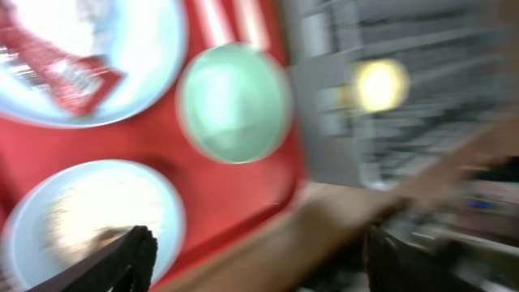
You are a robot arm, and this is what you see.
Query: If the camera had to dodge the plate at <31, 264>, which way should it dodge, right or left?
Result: right
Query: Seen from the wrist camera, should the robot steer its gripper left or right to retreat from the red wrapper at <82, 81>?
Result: right
